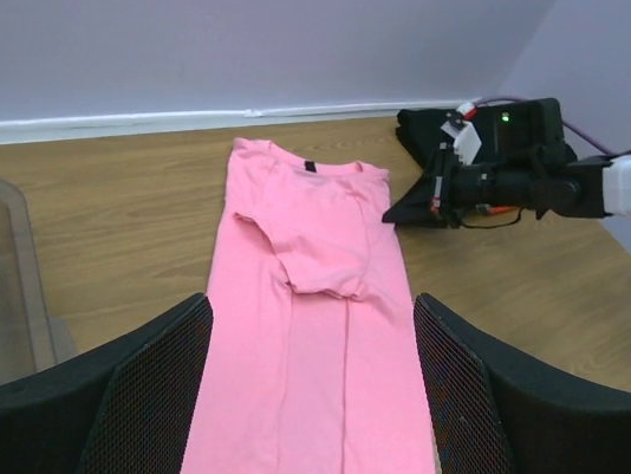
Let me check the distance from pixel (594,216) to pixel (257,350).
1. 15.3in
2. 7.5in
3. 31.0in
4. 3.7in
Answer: 1
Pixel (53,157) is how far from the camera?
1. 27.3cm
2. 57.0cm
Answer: 2
